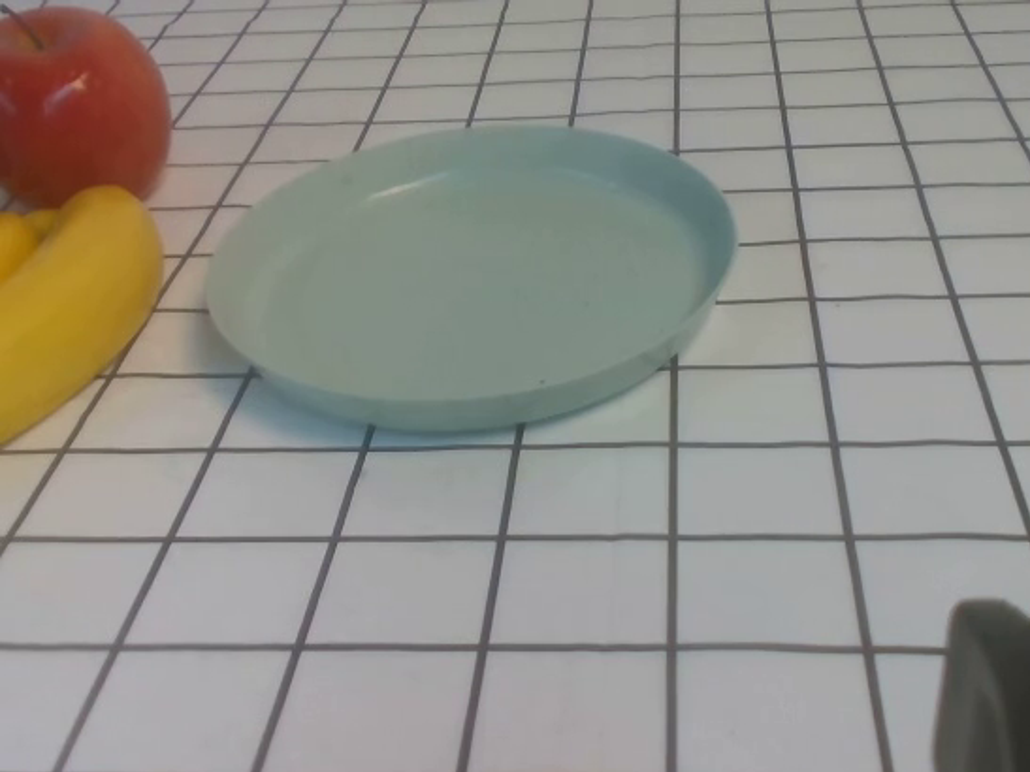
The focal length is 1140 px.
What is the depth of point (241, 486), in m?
0.343
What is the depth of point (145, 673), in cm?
29.0
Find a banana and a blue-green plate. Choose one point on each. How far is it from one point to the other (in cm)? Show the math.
Banana: at (66, 304), depth ≈ 36.7 cm
Blue-green plate: at (473, 264), depth ≈ 42.8 cm
Offset across the image ≈ 12.5 cm
Depth offset = 42.8 - 36.7 = 6.1 cm
Straight-line distance = sqrt(offset across the image^2 + depth offset^2) = sqrt(12.5^2 + 6.1^2) = 13.9 cm
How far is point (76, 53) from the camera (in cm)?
42.6
